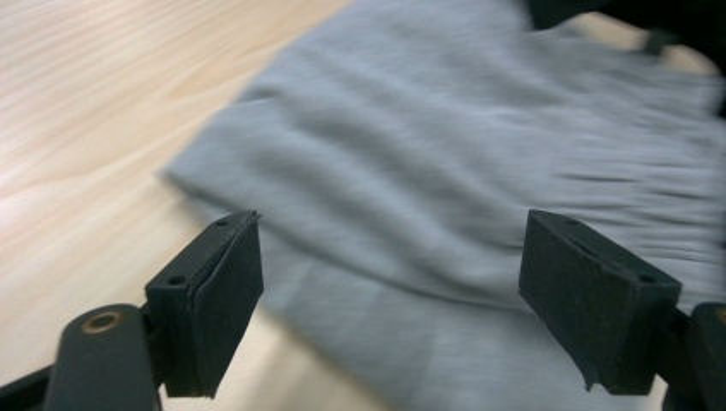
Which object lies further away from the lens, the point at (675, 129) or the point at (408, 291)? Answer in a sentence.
From the camera's viewpoint, the farther of the point at (675, 129) and the point at (408, 291) is the point at (675, 129).
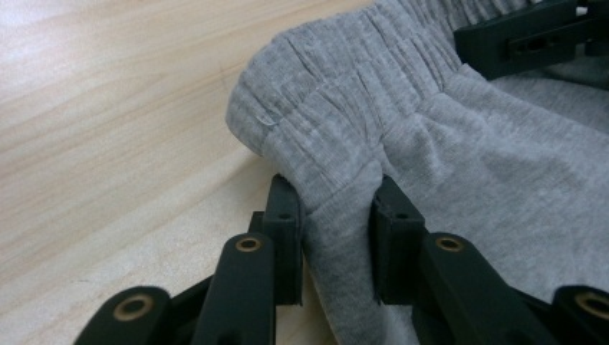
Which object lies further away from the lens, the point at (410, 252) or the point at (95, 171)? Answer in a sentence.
From the camera's viewpoint, the farther of the point at (410, 252) and the point at (95, 171) is the point at (95, 171).
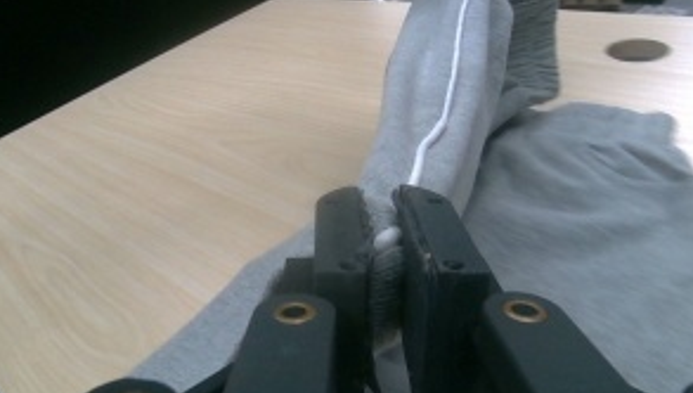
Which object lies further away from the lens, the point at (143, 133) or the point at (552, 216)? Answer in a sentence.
From the camera's viewpoint, the farther of the point at (143, 133) and the point at (552, 216) is the point at (143, 133).
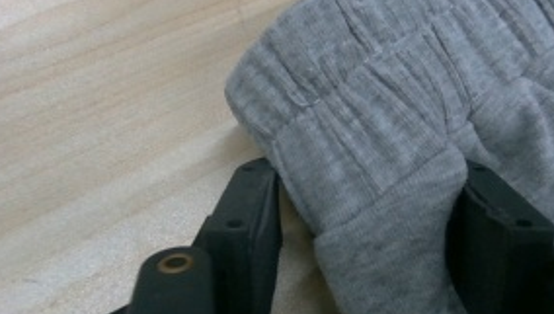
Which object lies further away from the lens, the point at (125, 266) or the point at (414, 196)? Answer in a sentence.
From the camera's viewpoint, the farther of the point at (125, 266) and the point at (414, 196) is the point at (125, 266).
